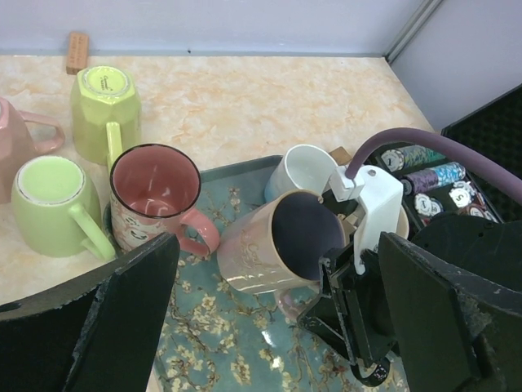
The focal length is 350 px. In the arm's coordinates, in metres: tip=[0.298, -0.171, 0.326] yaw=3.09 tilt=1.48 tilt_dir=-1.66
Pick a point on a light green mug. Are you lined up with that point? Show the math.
Light green mug: pixel (56, 208)
Where the gripper would land, going straight down: (176, 360)
Error right in the image ~ -0.140 m
Error up in the image ~ 0.106 m
Image right, in the arm's axes = (cos(yaw), sin(yaw)) = (cos(3.09), sin(3.09)) = (-0.999, 0.052)
Image up, in the arm's axes = (-sin(yaw), cos(yaw)) = (-0.052, -0.999)
Move = error right * image right + error up * image up = -0.140 * (-0.999, 0.052) + 0.106 * (-0.052, -0.999) = (0.134, -0.113) m
Goal = tip + move = (0.298, -0.171) + (0.134, -0.113) = (0.432, -0.284) m
Distance to move = sqrt(0.134**2 + (-0.113)**2) = 0.175 m
Lined up (within 0.02 m)? 0.175 >= 0.02, so no
